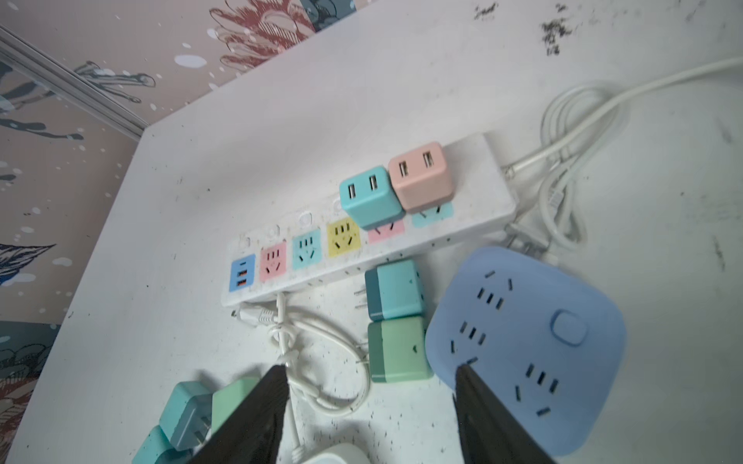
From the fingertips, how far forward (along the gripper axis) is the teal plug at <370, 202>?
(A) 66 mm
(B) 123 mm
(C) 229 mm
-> (B)
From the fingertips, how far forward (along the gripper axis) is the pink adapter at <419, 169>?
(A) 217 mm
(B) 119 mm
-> (B)
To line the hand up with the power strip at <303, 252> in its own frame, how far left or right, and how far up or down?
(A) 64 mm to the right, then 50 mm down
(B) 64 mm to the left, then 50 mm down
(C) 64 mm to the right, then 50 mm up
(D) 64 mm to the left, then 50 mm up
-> (B)
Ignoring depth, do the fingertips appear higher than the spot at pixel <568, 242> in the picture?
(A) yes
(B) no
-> (B)
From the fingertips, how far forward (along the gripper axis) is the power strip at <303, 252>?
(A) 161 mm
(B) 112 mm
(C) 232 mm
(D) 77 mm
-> (A)
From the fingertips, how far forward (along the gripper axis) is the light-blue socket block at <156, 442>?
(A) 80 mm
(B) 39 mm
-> (A)
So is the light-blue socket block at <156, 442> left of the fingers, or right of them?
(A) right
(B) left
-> (B)
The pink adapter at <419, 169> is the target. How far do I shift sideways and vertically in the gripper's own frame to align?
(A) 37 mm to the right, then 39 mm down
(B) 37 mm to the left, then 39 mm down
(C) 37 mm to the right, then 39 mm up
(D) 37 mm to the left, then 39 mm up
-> (C)
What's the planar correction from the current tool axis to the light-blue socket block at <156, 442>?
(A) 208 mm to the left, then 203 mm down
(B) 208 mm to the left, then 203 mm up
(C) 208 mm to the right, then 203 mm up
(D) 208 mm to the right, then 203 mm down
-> (A)
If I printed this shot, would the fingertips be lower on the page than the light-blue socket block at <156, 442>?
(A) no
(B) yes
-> (A)
